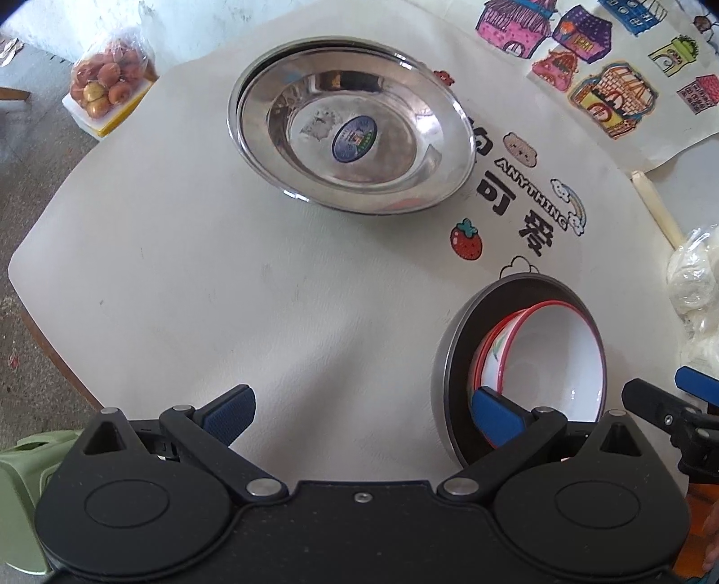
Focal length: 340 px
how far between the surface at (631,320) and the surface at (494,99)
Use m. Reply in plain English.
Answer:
About 0.257 meters.
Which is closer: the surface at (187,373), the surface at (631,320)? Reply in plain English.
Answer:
Should be the surface at (187,373).
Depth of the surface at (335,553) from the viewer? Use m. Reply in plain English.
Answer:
Somewhere near 0.043 meters.
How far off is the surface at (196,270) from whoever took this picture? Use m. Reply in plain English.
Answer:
It's about 0.178 meters away.
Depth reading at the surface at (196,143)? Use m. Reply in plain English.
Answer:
The depth is 0.190 meters.
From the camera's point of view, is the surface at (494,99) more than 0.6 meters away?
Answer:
no
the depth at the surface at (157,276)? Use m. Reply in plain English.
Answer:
Roughly 0.172 meters.
